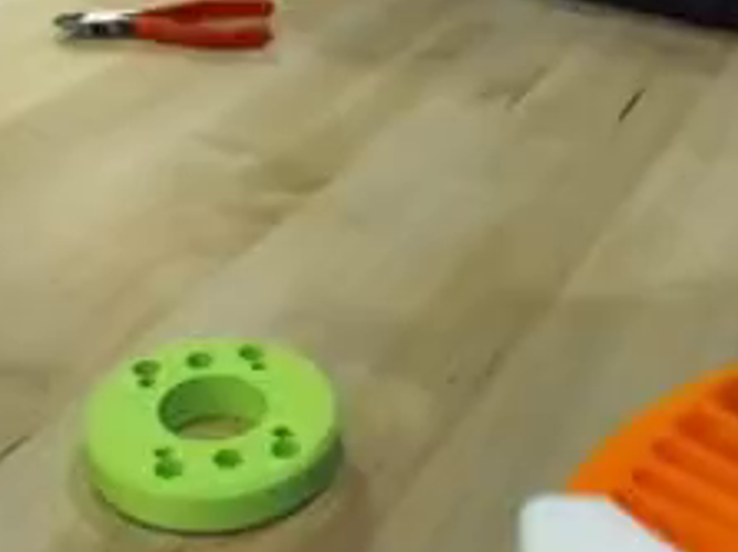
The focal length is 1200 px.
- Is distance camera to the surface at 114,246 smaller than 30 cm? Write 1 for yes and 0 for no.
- 0
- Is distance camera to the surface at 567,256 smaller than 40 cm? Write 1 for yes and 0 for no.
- 0
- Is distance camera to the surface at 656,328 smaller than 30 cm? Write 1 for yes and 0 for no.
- 0
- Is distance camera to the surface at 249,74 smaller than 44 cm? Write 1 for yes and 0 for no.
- 0
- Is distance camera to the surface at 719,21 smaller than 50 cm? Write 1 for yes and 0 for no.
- 0
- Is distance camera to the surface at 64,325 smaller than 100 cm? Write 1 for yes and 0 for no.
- 1
